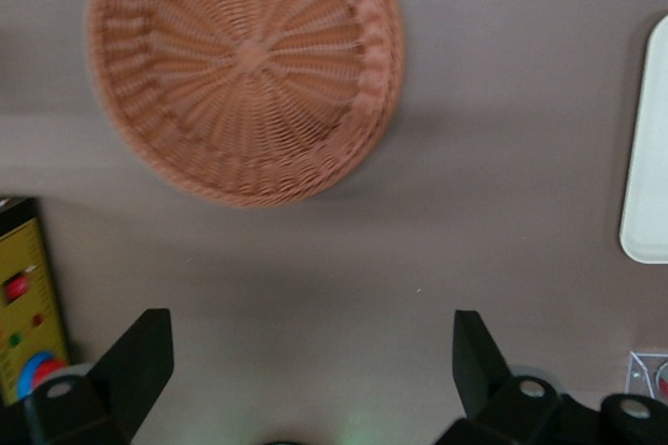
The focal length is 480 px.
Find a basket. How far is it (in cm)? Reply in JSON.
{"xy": [245, 31], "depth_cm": 47.4}
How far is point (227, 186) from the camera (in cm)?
48.3
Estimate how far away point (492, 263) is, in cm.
54.1
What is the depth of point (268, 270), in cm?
56.5
